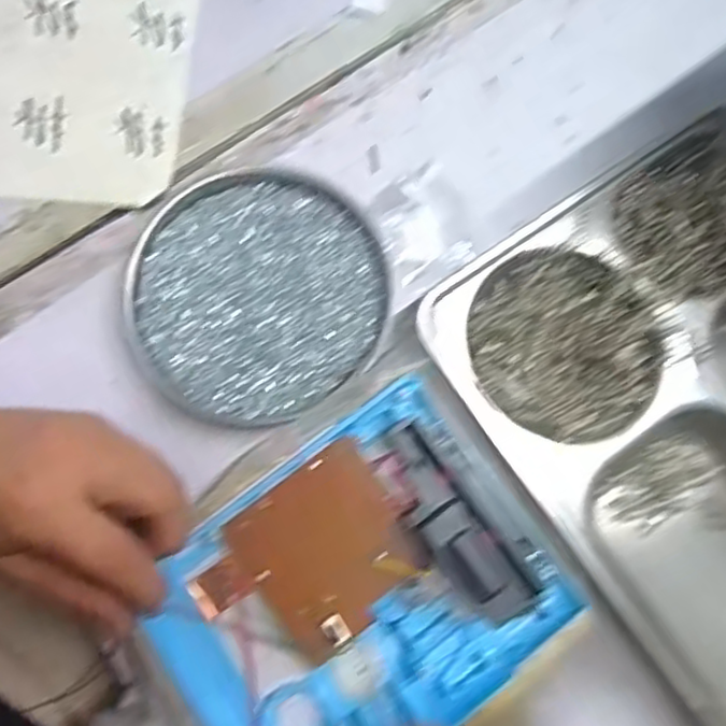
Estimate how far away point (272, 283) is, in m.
0.375
